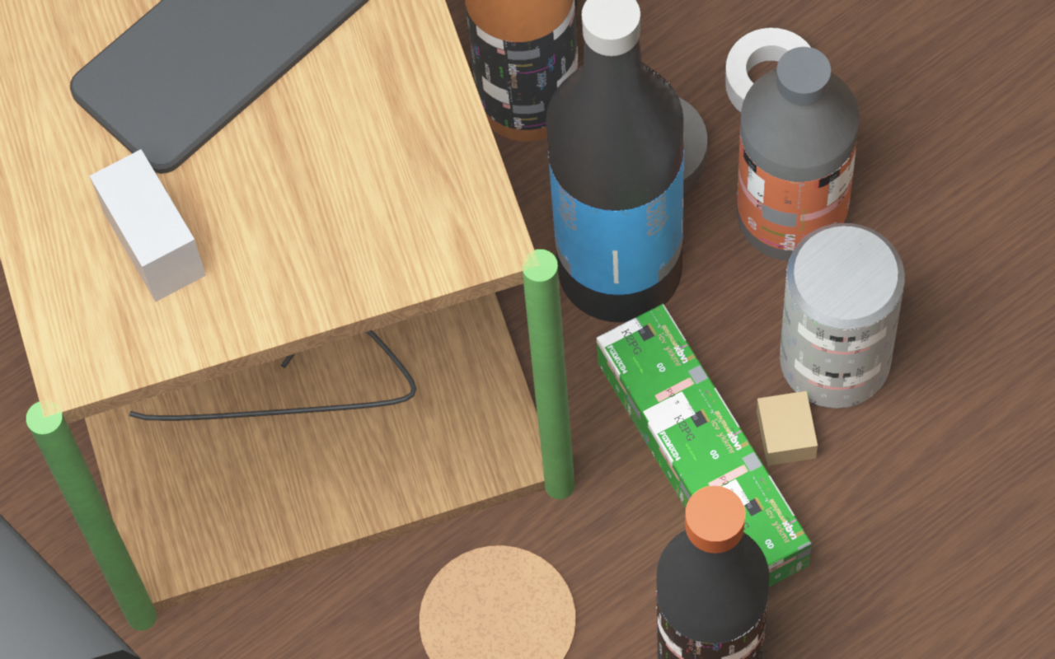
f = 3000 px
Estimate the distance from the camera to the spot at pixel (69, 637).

about 1.14 metres

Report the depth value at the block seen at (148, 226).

about 1.47 metres

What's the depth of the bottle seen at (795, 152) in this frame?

about 1.71 metres

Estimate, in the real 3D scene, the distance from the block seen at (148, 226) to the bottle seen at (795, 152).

about 0.42 metres

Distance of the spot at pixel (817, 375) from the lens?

about 1.74 metres

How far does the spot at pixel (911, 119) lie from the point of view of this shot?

about 1.86 metres

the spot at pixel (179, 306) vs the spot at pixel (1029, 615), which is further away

the spot at pixel (1029, 615)

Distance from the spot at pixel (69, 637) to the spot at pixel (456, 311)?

about 0.69 metres

